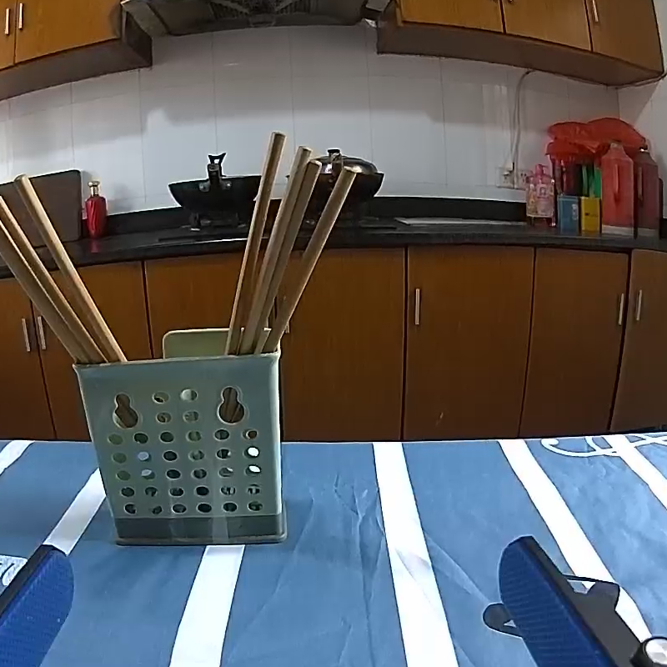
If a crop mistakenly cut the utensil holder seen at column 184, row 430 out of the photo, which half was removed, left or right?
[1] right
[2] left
[2] left
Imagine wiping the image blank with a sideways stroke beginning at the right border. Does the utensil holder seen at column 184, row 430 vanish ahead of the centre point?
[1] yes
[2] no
[2] no
